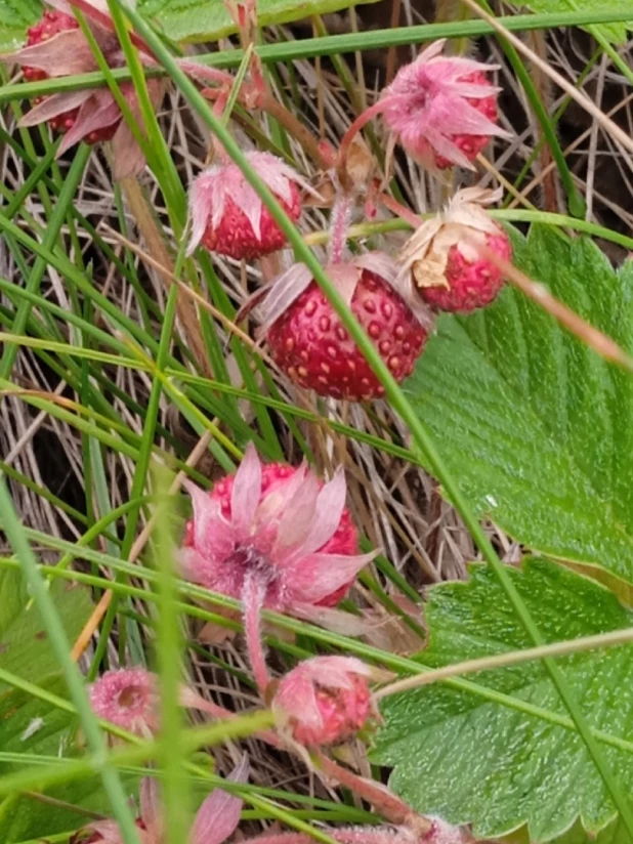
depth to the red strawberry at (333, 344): 12.0 cm
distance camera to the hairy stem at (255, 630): 10.6 cm
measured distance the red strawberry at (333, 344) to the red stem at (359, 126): 1.7 cm
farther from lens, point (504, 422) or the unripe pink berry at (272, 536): point (504, 422)
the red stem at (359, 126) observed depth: 12.2 cm
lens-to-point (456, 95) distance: 12.0 cm
